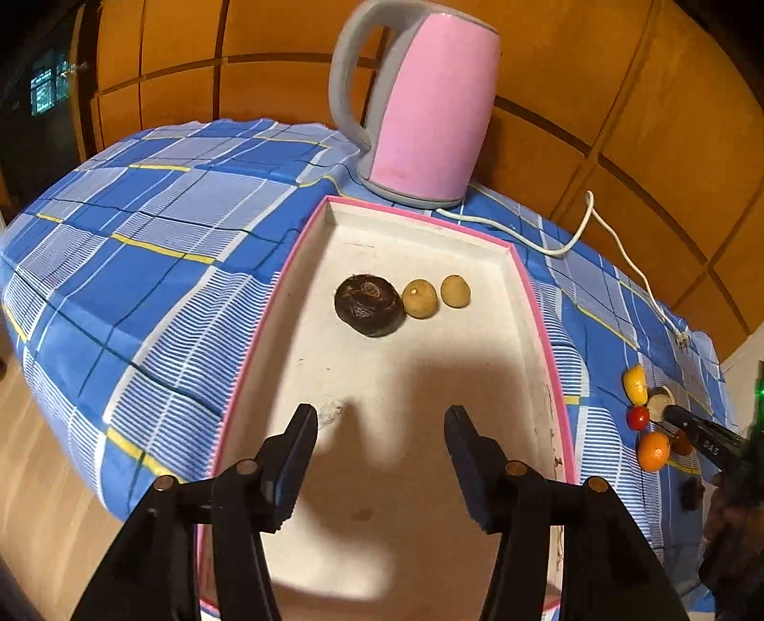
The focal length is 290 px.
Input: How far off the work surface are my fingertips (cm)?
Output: Approx. 3.5 centimeters
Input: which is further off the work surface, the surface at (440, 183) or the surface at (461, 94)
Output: The surface at (461, 94)
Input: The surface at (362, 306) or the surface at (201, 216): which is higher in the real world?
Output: The surface at (362, 306)
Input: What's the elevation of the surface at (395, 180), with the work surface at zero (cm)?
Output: Approx. 2.8 centimeters
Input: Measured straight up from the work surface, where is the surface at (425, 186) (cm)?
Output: Approx. 3.0 centimeters
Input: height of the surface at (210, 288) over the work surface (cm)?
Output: Approx. 0.0 centimeters
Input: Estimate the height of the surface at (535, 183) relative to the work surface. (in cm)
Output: Approx. 4.1 centimeters
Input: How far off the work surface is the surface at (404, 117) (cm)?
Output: Approx. 10.1 centimeters
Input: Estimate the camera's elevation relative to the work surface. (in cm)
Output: Approx. 15.8 centimeters
